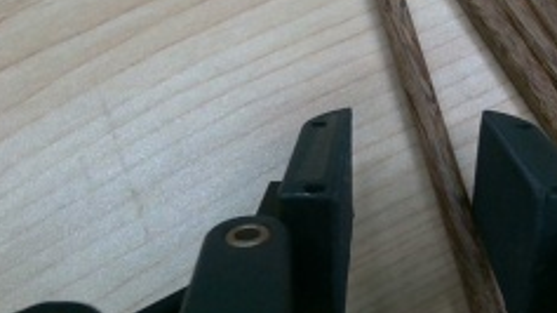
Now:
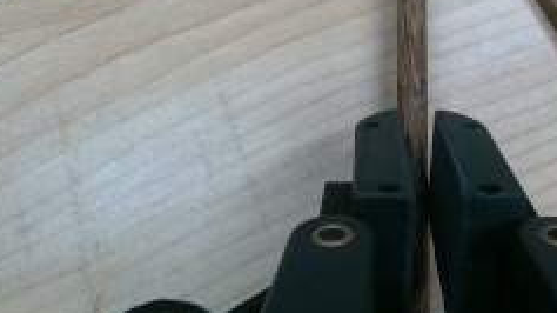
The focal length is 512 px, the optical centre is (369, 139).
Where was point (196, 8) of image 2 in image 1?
[77, 15]
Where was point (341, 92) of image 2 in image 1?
[230, 92]
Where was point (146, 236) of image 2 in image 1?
[23, 260]
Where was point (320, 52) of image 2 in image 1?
[208, 51]
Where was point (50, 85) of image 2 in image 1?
out of view
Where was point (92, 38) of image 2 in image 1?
out of view
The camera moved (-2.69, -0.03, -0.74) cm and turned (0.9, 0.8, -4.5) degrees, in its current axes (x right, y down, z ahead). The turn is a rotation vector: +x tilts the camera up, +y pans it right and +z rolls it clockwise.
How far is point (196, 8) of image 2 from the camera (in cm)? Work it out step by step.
Match in image 1: (77, 15)
Lens distortion: small
Corrected for the turn = (77, 15) rotated by (-0.9, -0.8, 4.5) degrees = (79, 0)
Shift in x = 79 − 196 = -117 px
Pixels from centre = 79 − 369 = -290 px
Depth = (focal length × move right − pixels from centre × move ahead) / shift = (512 × (-2.69) − (-290) × (-0.74)) / (-117) = (-1377.28 − 214.6) / (-117) = -1591.88 / (-117) = 13.6 cm
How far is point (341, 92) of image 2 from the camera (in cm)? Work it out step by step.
Match in image 1: (230, 92)
Lens distortion: small
Corrected for the turn = (230, 92) rotated by (-0.9, -0.8, 4.5) degrees = (226, 89)
Shift in x = 226 − 341 = -115 px
Pixels from centre = 226 − 369 = -143 px
Depth = (focal length × move right − pixels from centre × move ahead) / shift = (512 × (-2.69) − (-143) × (-0.74)) / (-115) = (-1377.28 − 105.82) / (-115) = -1483.1 / (-115) = 12.9 cm
